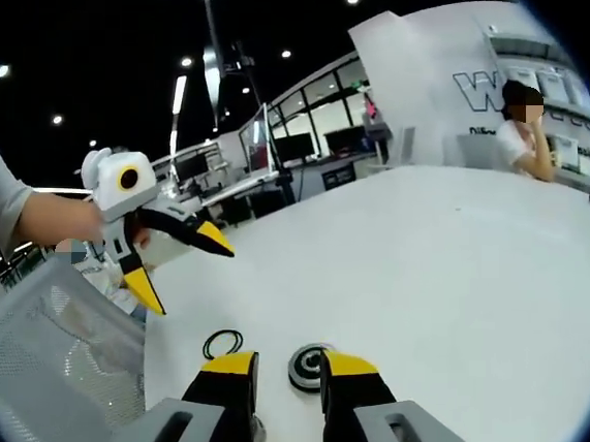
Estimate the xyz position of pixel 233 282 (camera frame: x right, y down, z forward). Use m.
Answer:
(-0.096, 0.094, 0.319)

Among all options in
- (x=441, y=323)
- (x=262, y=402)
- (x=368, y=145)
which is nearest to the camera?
(x=262, y=402)

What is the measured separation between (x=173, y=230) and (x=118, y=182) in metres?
0.086

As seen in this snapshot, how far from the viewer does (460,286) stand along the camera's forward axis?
18.2 centimetres

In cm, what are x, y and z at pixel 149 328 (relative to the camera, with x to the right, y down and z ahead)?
(-21.3, 15.2, 23.7)

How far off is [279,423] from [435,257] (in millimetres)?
265

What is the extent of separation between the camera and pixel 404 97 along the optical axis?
1.852 meters

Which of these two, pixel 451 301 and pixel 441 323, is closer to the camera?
pixel 441 323

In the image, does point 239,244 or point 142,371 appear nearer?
point 142,371

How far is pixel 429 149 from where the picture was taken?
1.867m

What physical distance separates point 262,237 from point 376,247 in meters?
0.263

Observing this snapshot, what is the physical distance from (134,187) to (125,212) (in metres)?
0.031

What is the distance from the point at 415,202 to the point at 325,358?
47.7 cm

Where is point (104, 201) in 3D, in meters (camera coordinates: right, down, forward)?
(-0.195, -0.026, 0.162)

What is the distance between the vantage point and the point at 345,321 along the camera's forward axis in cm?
19.2

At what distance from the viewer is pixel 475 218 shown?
31.4cm

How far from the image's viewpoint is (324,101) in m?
3.520

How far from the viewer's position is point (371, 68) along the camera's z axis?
201.1 centimetres

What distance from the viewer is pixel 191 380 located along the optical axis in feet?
0.487

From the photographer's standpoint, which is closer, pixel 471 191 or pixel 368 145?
pixel 471 191

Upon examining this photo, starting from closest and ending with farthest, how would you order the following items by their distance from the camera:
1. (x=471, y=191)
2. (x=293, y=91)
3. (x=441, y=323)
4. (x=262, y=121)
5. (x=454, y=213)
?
(x=441, y=323) < (x=454, y=213) < (x=471, y=191) < (x=262, y=121) < (x=293, y=91)

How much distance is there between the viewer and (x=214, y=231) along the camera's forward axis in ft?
0.731

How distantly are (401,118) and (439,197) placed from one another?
6.622ft
